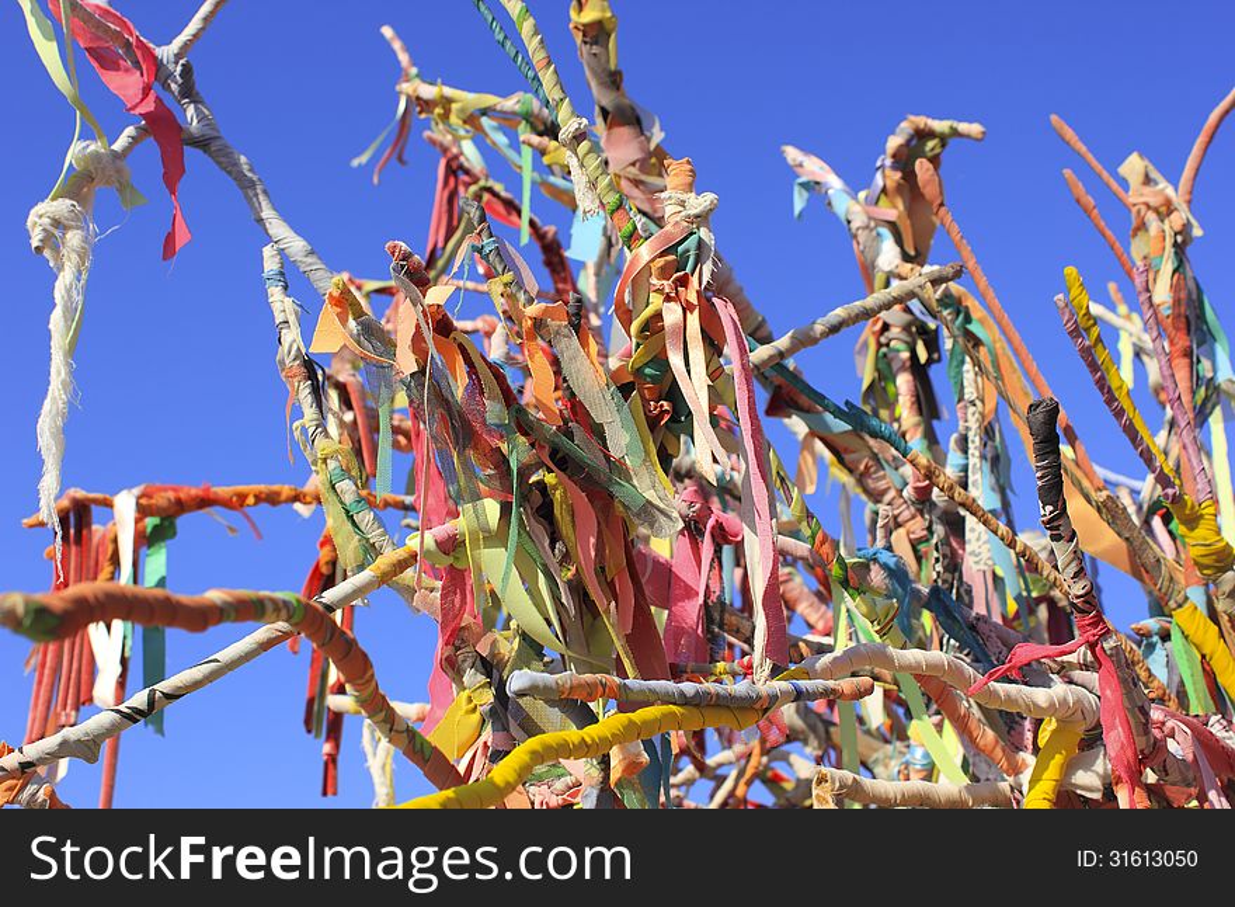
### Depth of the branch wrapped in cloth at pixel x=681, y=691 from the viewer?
around 208.0 cm

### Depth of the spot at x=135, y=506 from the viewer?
around 315.3 cm

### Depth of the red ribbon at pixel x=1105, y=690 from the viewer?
around 229.9 cm

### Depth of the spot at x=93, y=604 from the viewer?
around 164.2 cm

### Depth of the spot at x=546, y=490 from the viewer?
around 235.0 cm

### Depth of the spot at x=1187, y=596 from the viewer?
around 291.5 cm

